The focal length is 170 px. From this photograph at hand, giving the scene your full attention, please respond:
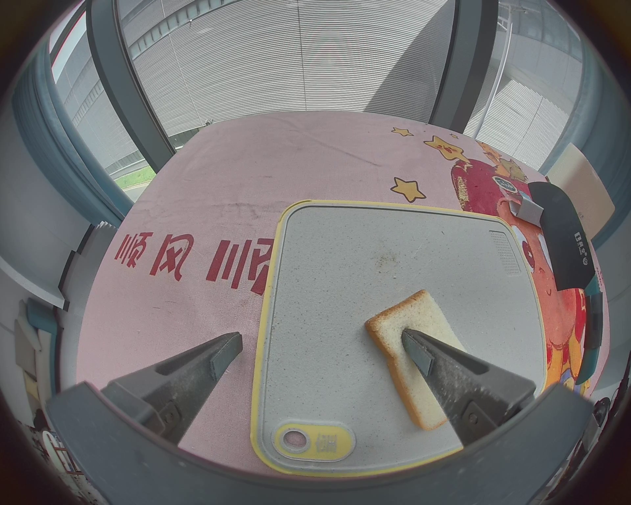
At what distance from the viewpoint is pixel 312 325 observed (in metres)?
0.101

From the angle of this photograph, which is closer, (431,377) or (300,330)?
(431,377)

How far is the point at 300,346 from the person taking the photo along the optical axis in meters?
0.095

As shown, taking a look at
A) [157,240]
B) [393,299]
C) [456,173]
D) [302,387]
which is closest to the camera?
[302,387]

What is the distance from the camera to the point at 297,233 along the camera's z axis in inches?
5.30

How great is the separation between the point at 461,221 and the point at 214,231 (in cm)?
23.7

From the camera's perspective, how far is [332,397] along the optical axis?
0.260 ft

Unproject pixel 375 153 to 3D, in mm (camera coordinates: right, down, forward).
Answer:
(78, -128, 196)

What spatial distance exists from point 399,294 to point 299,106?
2.590 ft

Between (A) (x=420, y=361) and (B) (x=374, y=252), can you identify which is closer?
(A) (x=420, y=361)

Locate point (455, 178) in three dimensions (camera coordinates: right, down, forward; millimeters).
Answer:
(182, -97, 175)

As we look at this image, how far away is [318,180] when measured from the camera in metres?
0.171

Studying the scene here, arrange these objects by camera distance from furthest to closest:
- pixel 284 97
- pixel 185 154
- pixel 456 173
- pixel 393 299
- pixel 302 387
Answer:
pixel 284 97 > pixel 185 154 > pixel 456 173 > pixel 393 299 > pixel 302 387

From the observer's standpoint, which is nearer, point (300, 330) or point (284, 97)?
point (300, 330)

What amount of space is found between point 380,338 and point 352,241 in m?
0.072

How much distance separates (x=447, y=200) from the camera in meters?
0.154

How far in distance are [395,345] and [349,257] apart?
0.213ft

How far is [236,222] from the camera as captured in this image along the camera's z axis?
14.8 cm

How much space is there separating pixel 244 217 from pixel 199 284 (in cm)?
7.1

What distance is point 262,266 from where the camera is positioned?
0.125 m

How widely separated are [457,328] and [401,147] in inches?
9.20

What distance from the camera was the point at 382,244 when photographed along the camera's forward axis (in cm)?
12.6

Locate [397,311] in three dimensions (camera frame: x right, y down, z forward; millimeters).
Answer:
(48, 34, 90)
